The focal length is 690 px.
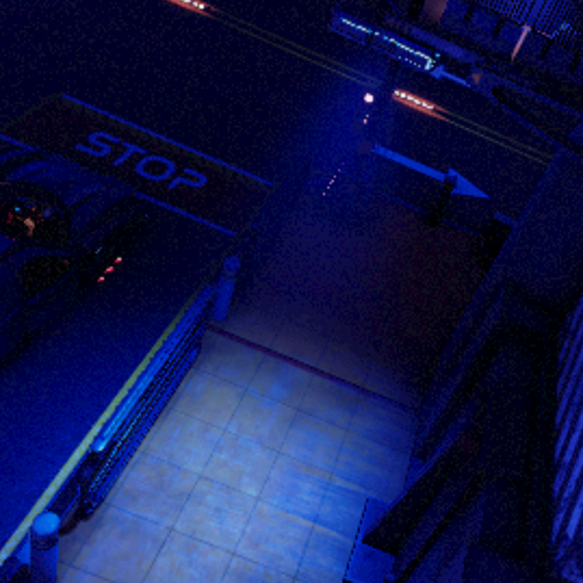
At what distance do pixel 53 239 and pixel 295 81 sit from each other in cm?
921

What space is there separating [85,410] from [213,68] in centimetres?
942

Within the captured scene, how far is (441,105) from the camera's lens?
17537mm

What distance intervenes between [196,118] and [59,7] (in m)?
4.47

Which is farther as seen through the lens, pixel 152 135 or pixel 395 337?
pixel 152 135

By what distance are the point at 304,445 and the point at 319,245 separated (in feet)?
13.2

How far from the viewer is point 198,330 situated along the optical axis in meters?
9.11

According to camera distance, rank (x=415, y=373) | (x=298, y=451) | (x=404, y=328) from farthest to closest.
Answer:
(x=404, y=328)
(x=415, y=373)
(x=298, y=451)

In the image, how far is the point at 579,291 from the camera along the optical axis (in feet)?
23.6

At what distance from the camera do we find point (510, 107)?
4394mm

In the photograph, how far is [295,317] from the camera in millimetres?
10461

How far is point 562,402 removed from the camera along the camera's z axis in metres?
6.09

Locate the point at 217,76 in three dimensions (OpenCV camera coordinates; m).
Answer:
(-1.46, -4.69, 15.50)

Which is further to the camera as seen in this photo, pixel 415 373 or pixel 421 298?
pixel 421 298

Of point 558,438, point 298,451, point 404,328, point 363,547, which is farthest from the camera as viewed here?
point 404,328

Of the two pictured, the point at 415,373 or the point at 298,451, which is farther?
the point at 415,373

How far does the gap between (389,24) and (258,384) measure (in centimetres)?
591

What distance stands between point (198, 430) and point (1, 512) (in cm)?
214

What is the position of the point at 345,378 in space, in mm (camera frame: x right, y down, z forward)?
(840, 1211, 9811)

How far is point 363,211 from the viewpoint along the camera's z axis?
40.7 feet

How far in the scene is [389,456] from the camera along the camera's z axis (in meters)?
9.01

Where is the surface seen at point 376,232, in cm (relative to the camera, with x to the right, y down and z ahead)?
(162, -107, 1247)

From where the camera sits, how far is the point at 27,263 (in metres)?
8.19
